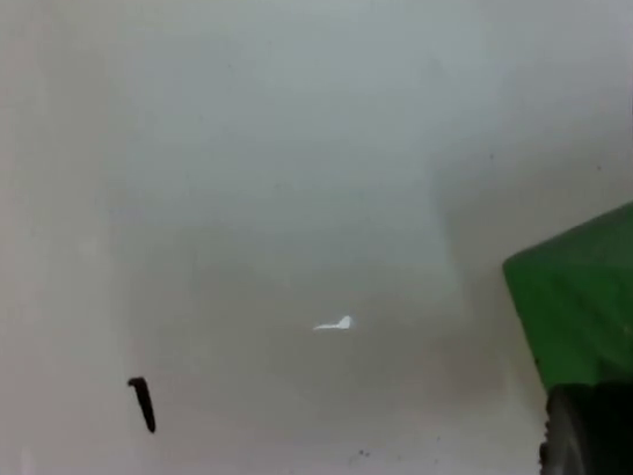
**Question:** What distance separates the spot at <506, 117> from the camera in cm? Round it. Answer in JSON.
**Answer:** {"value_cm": 15}

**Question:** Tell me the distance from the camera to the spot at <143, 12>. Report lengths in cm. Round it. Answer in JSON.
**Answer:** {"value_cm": 13}

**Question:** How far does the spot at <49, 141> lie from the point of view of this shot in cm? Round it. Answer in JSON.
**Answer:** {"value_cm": 13}

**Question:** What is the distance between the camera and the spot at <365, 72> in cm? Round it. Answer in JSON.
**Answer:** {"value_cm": 15}

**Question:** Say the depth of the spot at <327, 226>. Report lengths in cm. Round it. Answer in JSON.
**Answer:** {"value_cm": 14}

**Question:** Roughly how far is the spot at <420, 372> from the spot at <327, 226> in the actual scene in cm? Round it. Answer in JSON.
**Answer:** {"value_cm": 4}

